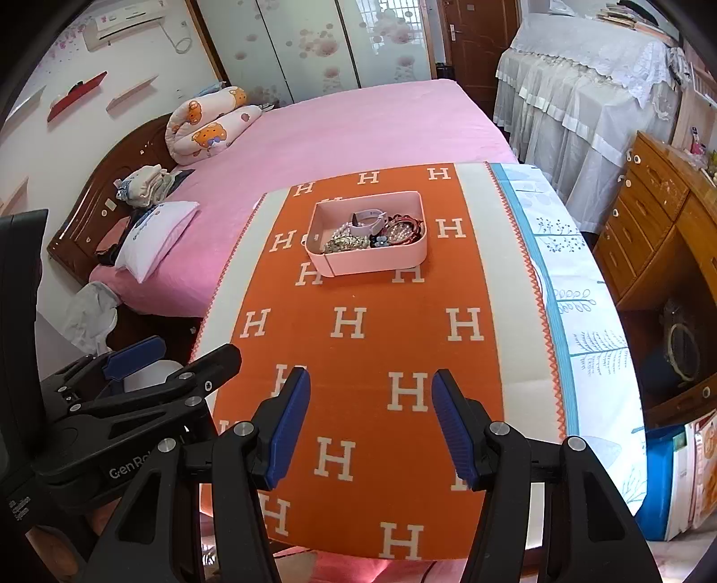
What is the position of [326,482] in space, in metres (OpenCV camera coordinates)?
(-0.050, 0.196, 0.262)

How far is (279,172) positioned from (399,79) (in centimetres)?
204.2

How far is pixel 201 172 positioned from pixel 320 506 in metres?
1.707

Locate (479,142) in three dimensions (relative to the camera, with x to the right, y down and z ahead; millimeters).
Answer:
(390, -596, 801)

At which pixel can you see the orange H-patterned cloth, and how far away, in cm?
(359, 359), 33.7 cm

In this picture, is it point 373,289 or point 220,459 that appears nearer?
point 220,459

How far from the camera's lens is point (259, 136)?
132.7cm

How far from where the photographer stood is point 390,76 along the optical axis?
1.925 meters

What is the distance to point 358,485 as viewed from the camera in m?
0.255

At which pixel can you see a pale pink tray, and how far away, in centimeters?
(366,265), 39.5 centimeters

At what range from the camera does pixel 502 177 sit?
47.9 centimetres

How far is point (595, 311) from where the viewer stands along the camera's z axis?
29.9 cm

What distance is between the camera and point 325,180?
0.583 m

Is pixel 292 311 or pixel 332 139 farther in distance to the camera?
pixel 332 139

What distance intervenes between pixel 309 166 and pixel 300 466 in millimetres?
959

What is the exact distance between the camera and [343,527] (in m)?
0.229

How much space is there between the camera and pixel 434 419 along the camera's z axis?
0.280m

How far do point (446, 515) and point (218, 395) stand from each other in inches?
13.44

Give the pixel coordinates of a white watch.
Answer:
(369, 222)

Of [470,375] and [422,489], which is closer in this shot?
[422,489]
